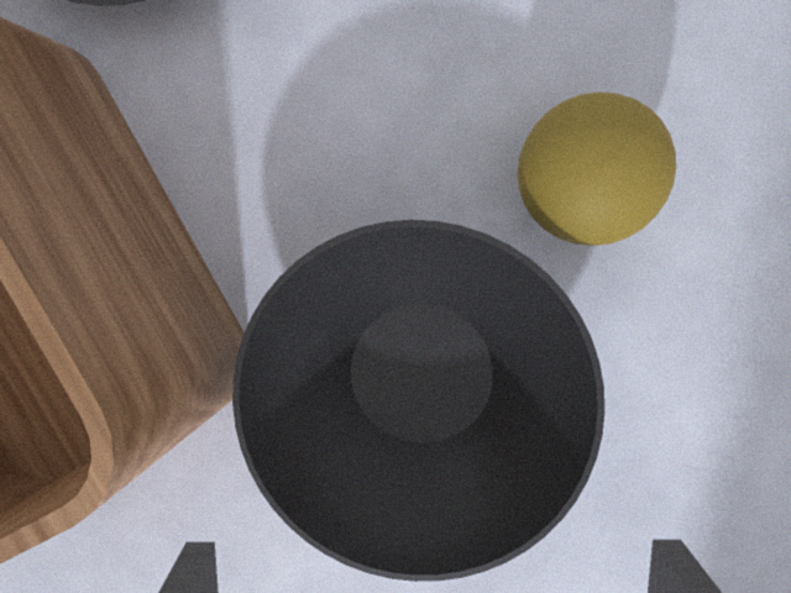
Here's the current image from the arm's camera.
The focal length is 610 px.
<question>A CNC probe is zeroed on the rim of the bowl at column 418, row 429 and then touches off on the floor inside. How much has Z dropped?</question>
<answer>around 5.7 cm</answer>
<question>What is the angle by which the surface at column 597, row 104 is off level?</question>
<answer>around 51°</answer>
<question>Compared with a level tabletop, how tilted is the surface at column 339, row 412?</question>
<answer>around 48°</answer>
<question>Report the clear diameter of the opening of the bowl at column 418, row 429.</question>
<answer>around 15.6 cm</answer>
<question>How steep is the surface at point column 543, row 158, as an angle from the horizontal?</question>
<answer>around 50°</answer>
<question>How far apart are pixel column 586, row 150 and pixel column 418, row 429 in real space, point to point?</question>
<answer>around 16.6 cm</answer>
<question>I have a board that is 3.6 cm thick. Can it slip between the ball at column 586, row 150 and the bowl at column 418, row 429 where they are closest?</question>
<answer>no</answer>
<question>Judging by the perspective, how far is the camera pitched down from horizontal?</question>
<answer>around 81°</answer>
